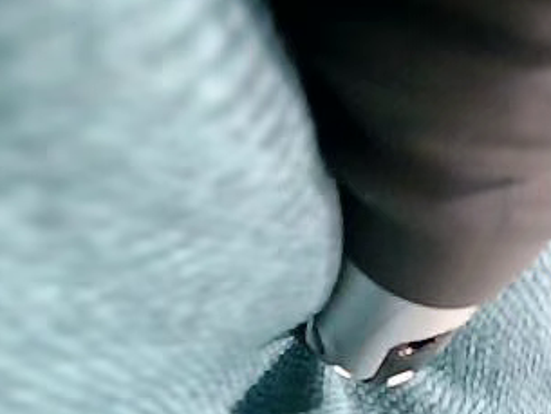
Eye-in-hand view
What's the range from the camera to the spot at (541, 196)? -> 7.2cm.
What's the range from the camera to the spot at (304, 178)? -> 7.0cm.
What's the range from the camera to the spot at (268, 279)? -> 7.4cm.
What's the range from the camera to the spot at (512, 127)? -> 6.4cm.
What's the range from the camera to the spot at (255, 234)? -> 6.9cm.
